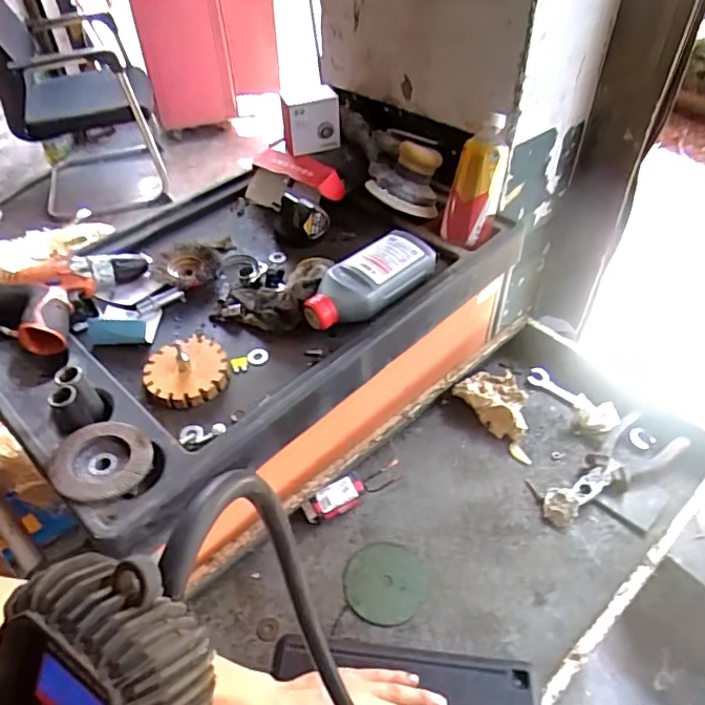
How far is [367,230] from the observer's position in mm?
787

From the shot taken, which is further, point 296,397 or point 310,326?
point 310,326

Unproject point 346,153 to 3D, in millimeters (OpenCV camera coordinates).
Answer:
(-8, -265, 779)

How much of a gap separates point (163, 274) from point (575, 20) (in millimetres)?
540

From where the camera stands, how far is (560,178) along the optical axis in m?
0.818

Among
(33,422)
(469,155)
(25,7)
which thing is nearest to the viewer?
(33,422)

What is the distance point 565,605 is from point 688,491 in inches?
7.83

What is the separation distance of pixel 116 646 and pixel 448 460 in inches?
23.84

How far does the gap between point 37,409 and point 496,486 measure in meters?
0.527

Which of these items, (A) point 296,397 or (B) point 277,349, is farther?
(B) point 277,349

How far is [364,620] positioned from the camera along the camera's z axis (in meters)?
0.635

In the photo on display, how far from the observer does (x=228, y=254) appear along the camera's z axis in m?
0.771

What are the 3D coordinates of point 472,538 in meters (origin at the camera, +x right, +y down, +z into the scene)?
(0.141, 0.218, 0.684)

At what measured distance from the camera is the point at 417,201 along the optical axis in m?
0.741

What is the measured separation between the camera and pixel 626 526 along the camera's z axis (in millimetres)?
682

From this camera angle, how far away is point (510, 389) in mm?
797

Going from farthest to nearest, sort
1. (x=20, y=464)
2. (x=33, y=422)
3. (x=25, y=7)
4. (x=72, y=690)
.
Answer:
(x=25, y=7), (x=20, y=464), (x=33, y=422), (x=72, y=690)

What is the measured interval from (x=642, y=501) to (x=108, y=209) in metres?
2.145

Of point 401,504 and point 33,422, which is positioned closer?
point 33,422

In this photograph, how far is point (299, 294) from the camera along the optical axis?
664 mm

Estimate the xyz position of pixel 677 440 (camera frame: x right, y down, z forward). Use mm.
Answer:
(397, 107, 716)

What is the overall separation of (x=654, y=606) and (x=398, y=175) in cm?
94.7

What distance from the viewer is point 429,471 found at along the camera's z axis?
0.745 metres
